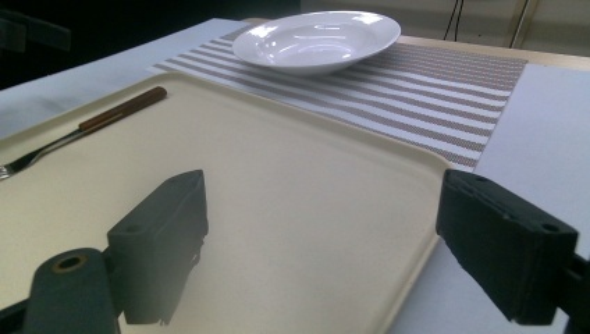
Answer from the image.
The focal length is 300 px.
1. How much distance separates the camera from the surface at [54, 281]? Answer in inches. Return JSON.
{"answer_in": 2.2}
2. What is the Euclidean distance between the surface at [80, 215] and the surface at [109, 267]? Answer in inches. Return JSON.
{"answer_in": 7.7}
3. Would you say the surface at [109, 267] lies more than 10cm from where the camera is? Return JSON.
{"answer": false}
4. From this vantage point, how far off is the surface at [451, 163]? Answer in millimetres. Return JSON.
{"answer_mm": 205}
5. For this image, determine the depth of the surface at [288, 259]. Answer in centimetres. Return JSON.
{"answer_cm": 17.2}
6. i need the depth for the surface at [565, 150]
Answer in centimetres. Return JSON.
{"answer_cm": 22.1}
